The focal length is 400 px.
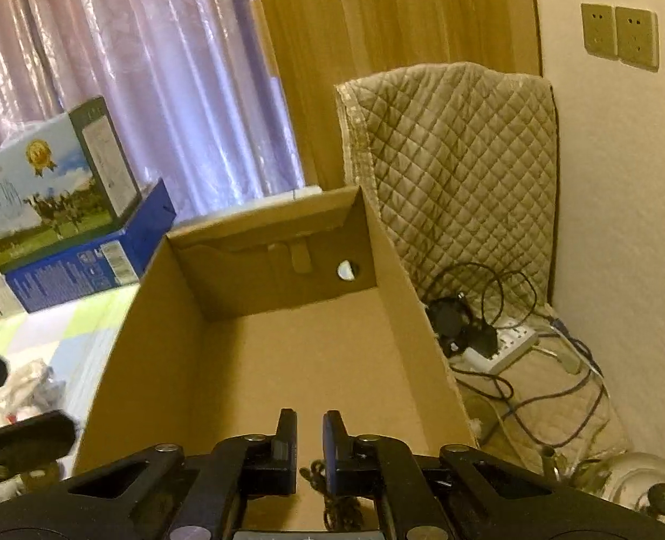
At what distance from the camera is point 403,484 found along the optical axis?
0.228 feet

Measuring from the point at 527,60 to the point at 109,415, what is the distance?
84.8cm

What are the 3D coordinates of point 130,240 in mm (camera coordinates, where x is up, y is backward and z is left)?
(52, -558, 303)

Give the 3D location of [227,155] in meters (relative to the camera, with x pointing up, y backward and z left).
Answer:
(0.451, -1.491, 0.395)

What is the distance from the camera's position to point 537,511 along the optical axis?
0.183 ft

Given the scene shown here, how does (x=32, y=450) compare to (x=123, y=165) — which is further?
(x=123, y=165)

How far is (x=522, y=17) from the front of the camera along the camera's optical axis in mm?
599

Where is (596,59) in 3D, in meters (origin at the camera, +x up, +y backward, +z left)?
(0.363, -0.495, -0.433)

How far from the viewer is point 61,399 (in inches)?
15.95

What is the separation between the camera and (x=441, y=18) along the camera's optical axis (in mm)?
601

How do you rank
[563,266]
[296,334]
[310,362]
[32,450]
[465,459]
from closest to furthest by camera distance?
[465,459], [32,450], [310,362], [296,334], [563,266]

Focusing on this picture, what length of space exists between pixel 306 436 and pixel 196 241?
22.6 cm

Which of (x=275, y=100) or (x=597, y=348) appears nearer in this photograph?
(x=597, y=348)

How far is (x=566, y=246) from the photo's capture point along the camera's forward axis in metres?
0.75

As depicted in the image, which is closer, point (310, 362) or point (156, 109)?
point (310, 362)

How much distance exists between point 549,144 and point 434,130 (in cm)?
24.2

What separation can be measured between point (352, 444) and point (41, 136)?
586mm

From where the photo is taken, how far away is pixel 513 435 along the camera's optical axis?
599 mm

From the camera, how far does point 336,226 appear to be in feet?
1.36

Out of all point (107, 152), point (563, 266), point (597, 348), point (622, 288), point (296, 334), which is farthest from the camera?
point (563, 266)

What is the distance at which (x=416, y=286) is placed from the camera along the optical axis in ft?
2.56

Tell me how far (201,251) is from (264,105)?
1.15 m

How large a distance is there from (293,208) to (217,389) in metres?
0.20
